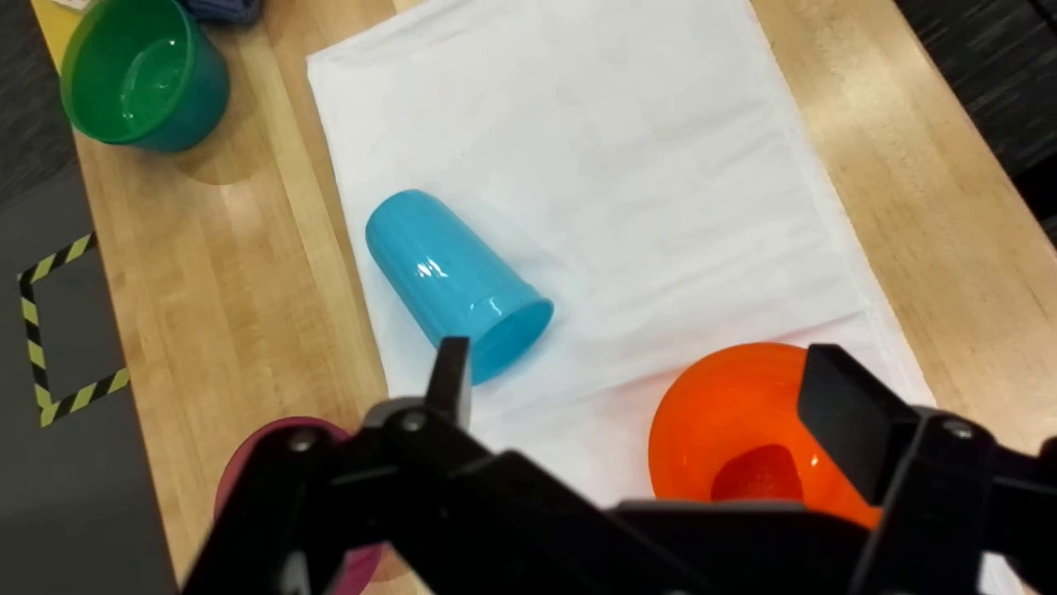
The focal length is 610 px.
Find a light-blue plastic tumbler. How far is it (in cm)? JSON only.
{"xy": [467, 298], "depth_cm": 34.2}
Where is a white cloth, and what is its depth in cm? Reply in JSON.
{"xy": [589, 118], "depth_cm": 41.0}
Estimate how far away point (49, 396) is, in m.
1.872
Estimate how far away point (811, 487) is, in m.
0.327
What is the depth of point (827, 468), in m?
0.326
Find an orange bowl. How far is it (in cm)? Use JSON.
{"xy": [736, 451], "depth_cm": 33.8}
